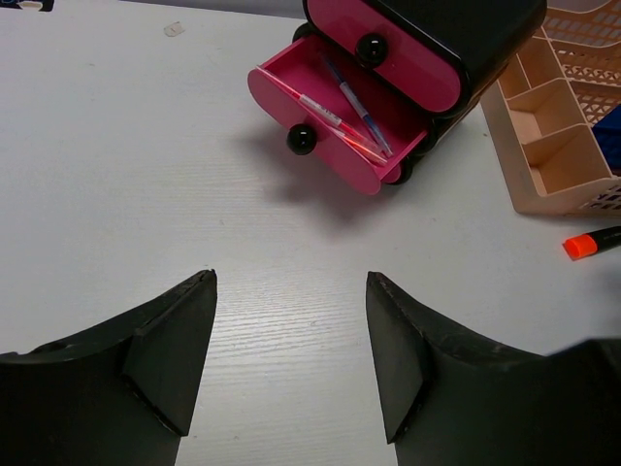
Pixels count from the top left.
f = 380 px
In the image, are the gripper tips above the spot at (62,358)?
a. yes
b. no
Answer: a
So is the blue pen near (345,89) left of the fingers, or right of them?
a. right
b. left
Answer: a
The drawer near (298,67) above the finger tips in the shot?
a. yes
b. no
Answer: a
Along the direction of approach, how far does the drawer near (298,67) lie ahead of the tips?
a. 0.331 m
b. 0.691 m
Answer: a
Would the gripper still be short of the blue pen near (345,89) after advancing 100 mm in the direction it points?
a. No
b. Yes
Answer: b
